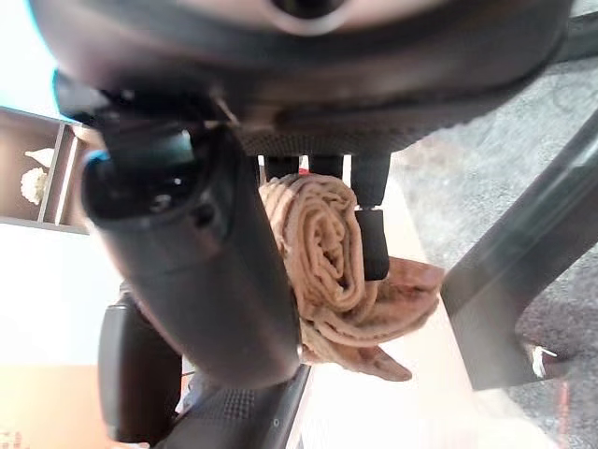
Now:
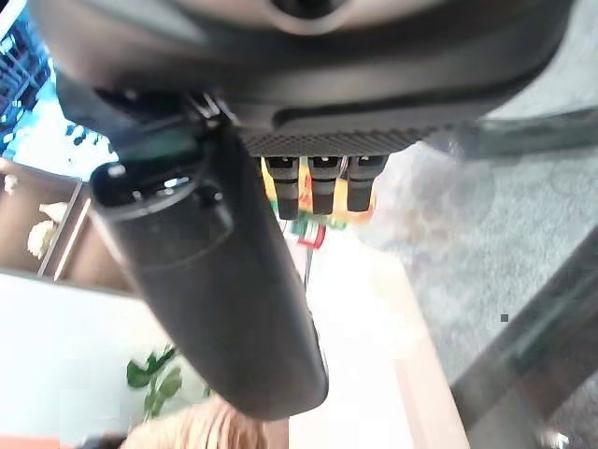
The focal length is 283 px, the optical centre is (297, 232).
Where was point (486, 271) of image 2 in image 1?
[481, 194]
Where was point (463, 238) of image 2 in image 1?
[461, 162]
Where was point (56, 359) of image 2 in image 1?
[72, 299]
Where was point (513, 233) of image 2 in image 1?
[511, 153]
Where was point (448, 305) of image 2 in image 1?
[442, 228]
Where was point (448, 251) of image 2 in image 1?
[445, 176]
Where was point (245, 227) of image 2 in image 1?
on the gripper
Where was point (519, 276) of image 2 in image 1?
[512, 195]
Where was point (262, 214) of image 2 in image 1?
on the gripper
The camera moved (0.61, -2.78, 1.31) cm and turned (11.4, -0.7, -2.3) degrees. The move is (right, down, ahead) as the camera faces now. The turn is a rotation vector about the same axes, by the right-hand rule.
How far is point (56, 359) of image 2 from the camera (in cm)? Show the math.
Same point in image 1: (72, 299)
Lens distortion: small
With the camera's turn undone = (72, 299) rotated by (-11.4, 0.7, 2.3) degrees = (59, 351)
Parallax in y = 351 - 359 = -8 px, too small to triangulate
Depth ≈ 117.9 cm
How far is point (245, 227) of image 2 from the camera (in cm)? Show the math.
Same point in image 1: it moves with the camera, so can't triangulate
Depth ≈ 6.8 cm
